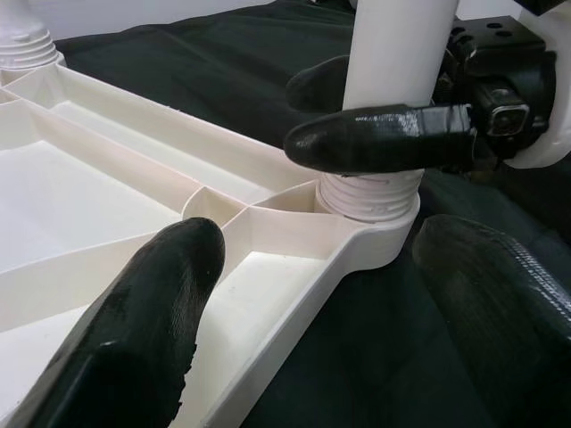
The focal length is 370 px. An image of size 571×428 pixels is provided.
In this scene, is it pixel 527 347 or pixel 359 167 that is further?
pixel 359 167

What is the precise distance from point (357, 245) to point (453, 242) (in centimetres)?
10.2

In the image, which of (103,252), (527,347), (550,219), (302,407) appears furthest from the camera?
(550,219)

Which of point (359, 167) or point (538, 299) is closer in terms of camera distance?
point (538, 299)

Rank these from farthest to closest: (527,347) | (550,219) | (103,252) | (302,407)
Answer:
(550,219) → (103,252) → (302,407) → (527,347)

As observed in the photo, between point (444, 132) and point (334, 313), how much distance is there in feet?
0.318

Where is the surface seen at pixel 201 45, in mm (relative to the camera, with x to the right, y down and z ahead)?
(-106, -204, 428)

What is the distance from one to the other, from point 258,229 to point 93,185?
0.131m

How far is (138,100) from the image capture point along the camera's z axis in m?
0.278

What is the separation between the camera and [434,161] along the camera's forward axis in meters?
0.152

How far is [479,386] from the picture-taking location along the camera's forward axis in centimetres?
7.2

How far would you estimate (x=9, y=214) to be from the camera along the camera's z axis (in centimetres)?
21.9

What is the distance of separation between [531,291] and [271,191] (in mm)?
188

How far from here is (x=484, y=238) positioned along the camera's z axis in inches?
2.99

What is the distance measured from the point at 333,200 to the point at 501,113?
85 millimetres

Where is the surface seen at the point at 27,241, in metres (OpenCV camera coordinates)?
(-0.148, 0.014, 0.201)

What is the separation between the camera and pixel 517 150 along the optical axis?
0.157 meters

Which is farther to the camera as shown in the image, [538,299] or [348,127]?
[348,127]

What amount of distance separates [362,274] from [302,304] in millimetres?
59

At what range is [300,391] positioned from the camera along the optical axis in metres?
0.147

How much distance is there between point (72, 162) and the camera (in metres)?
0.265

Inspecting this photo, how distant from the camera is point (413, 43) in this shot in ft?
0.462

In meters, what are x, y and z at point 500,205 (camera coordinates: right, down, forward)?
(0.144, -0.007, 0.243)
